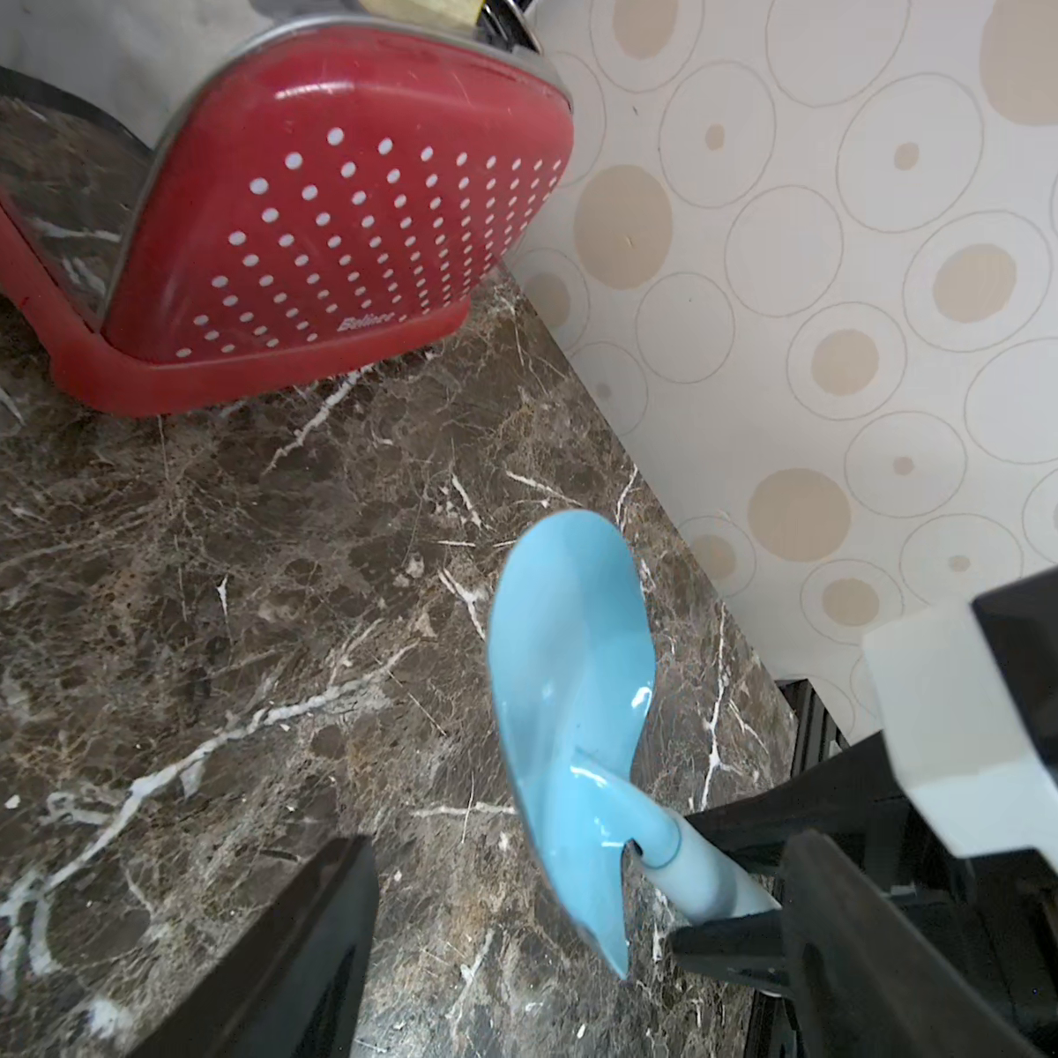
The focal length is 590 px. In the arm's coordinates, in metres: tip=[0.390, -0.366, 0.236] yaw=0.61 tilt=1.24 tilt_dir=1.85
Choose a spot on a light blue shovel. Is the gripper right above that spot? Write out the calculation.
Light blue shovel: at (569, 777)
Going straight down, the gripper lands at: (176, 939)
Gap right in the image ≈ 0.019 m
Gap up in the image ≈ 0.021 m
Image right, in the arm's axes = (cos(yaw), sin(yaw)) = (cos(0.61), sin(0.61)) = (0.820, 0.573)
Image up, in the arm's axes = (-sin(yaw), cos(yaw)) = (-0.573, 0.820)
Move = gap right * image right + gap up * image up = 0.019 * (0.820, 0.573) + 0.021 * (-0.573, 0.820) = (0.004, 0.028) m
New position = tip + move = (0.390, -0.366) + (0.004, 0.028) = (0.394, -0.338) m
Distance to move = sqrt(0.004^2 + 0.028^2) = 0.028 m
Lined up (within 0.02 m)? 0.028 >= 0.02, so no
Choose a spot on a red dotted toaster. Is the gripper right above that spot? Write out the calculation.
Red dotted toaster: at (363, 160)
Going straight down, the gripper lands at: (176, 939)
Gap right in the image ≈ -0.062 m, ignoring height (the point only appears right of the landing spot because of the viewpoint)
Gap up in the image ≈ 0.230 m
Image right, in the arm's axes = (cos(yaw), sin(yaw)) = (cos(0.61), sin(0.61)) = (0.820, 0.573)
Image up, in the arm's axes = (-sin(yaw), cos(yaw)) = (-0.573, 0.820)
Move = gap right * image right + gap up * image up = -0.062 * (0.820, 0.573) + 0.230 * (-0.573, 0.820) = (-0.183, 0.153) m
New position = tip + move = (0.390, -0.366) + (-0.183, 0.153) = (0.207, -0.213) m
Distance to move = sqrt((-0.183)^2 + 0.153^2) = 0.239 m
Lined up (within 0.02 m)? 0.239 >= 0.02, so no
